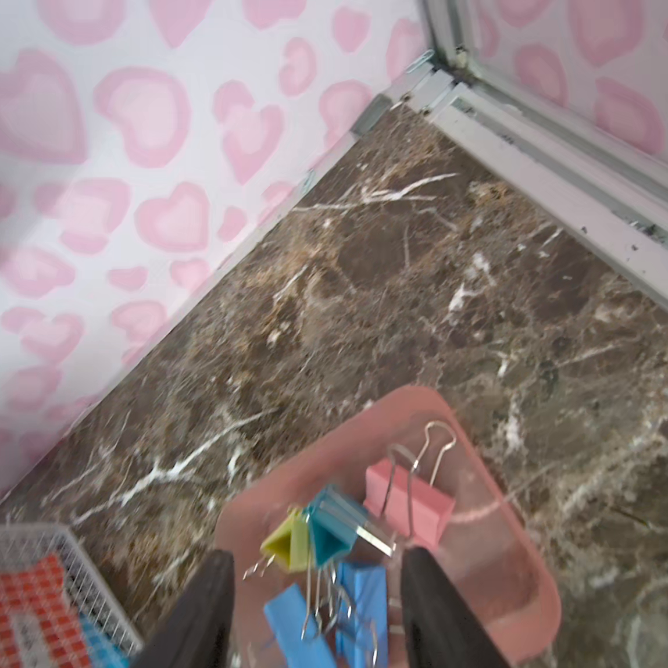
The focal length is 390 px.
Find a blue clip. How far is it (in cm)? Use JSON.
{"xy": [360, 631], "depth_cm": 23.0}
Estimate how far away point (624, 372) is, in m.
0.22
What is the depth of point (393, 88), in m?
0.38
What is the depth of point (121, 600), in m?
0.35
